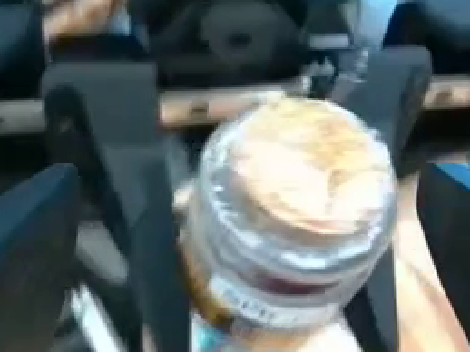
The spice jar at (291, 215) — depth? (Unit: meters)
The spice jar at (291, 215) sits about 0.097 m away.
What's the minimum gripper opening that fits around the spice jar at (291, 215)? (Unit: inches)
Around 1.4 in across.
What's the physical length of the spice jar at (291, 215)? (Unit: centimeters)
I make the spice jar at (291, 215) about 5.2 cm.
